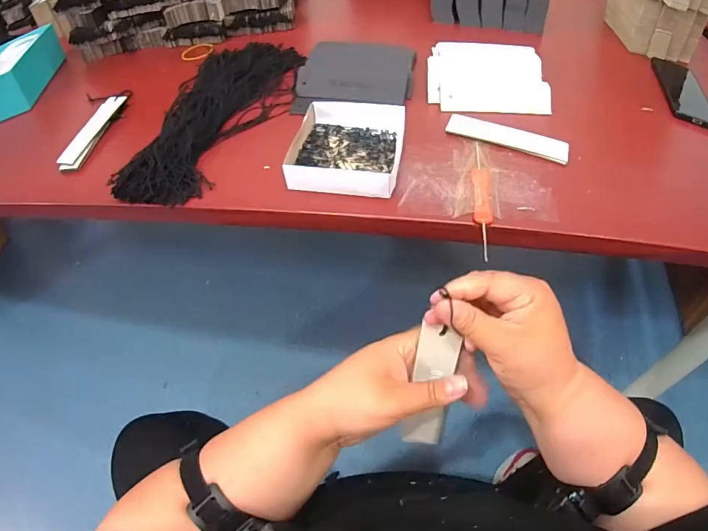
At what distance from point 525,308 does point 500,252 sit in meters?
1.077

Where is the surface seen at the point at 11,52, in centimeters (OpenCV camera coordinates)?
(-57.0, -35.5, 53.7)

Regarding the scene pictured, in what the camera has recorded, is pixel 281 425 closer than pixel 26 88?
Yes

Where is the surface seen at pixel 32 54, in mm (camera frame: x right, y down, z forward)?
(-523, -343, 546)

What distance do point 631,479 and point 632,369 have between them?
96.3 centimetres

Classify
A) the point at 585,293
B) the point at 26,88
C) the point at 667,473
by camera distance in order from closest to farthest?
the point at 667,473 → the point at 26,88 → the point at 585,293

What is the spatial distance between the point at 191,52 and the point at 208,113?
8.89 inches

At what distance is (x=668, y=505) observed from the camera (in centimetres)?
27.1

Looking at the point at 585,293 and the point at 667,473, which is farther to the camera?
the point at 585,293

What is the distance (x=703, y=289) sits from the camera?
1114 mm

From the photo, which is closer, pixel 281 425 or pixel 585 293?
pixel 281 425

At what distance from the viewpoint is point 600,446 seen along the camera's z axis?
11.26 inches

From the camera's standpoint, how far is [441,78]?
473mm

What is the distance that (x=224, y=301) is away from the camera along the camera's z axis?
118.0 cm

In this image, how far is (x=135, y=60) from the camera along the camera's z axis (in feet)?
2.090

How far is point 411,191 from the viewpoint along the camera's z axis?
0.398 metres

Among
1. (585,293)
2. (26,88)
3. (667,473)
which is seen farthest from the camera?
(585,293)

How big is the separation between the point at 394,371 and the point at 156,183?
11.01 inches

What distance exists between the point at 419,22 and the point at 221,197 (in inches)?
22.80

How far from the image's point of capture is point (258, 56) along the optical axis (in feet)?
1.781

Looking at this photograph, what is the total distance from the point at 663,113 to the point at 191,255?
47.63 inches

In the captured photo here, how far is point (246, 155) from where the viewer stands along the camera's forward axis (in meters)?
0.448

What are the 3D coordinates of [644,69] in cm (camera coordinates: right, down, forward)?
(44.3, -30.2, 54.7)
